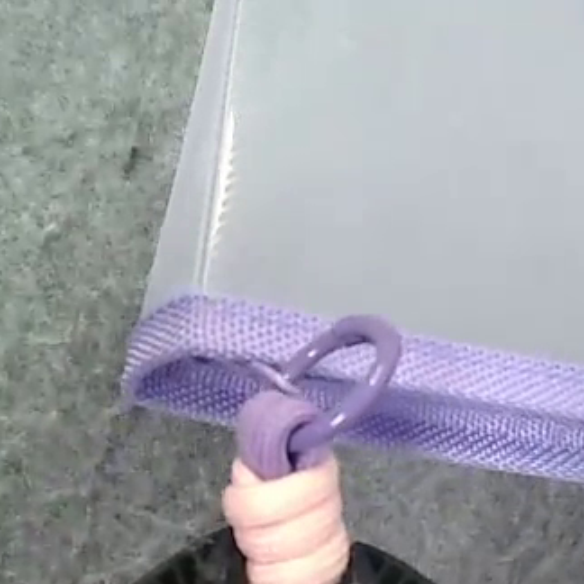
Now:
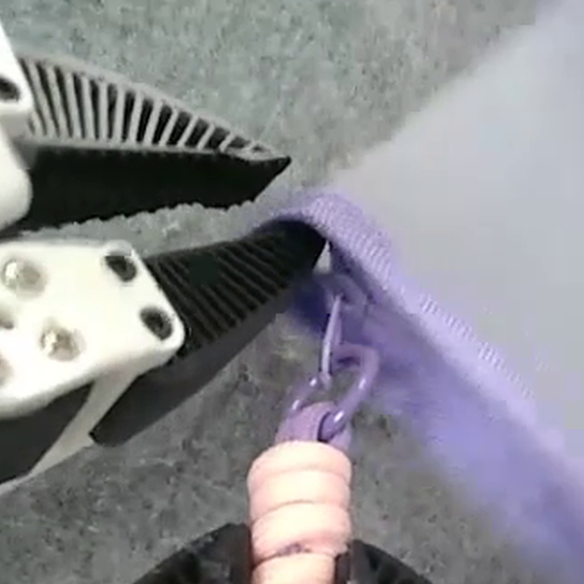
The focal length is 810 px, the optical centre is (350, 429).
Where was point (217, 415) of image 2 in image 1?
[130, 432]
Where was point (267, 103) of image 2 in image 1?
[142, 67]
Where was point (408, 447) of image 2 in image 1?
[351, 444]
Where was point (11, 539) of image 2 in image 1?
out of view
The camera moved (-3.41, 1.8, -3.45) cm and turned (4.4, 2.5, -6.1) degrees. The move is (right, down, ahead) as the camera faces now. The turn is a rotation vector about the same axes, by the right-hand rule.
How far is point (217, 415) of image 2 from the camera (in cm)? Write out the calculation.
Match in image 1: (130, 432)
Lens distortion: small
With the camera's turn undone = (130, 432) rotated by (-4.4, -2.5, 6.1) degrees = (89, 469)
Shift in x = 89 - 217 = -128 px
Pixels from centre = 89 - 350 = -261 px
Depth = (focal length * move right - pixels from centre * move ahead) / shift = (810 * (-3.41) - (-261) * (-3.45)) / (-128) = (-2762.1 - 900.45) / (-128) = -3662.55 / (-128) = 28.6 cm
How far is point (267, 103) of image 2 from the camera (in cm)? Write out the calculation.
Match in image 1: (142, 67)
Lens distortion: small
With the camera's turn undone = (142, 67) rotated by (-4.4, -2.5, 6.1) degrees = (147, 114)
Shift in x = 147 - 267 = -120 px
Pixels from centre = 147 - 350 = -203 px
Depth = (focal length * move right - pixels from centre * move ahead) / shift = (810 * (-3.41) - (-203) * (-3.45)) / (-120) = (-2762.1 - 700.35) / (-120) = -3462.45 / (-120) = 28.9 cm
